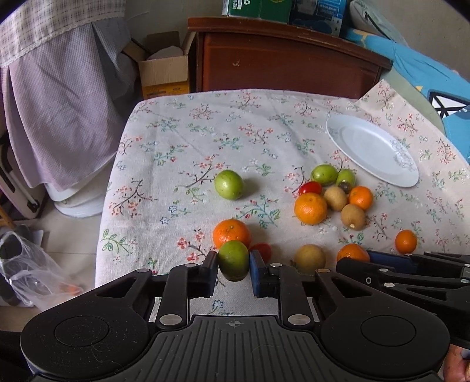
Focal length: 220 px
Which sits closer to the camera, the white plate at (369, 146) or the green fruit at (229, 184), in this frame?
The green fruit.
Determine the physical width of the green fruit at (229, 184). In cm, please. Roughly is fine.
3 cm.
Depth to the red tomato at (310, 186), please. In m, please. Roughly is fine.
0.24 m.
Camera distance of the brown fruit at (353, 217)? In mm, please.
211 mm.
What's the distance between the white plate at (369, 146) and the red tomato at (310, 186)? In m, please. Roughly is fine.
0.21 m.
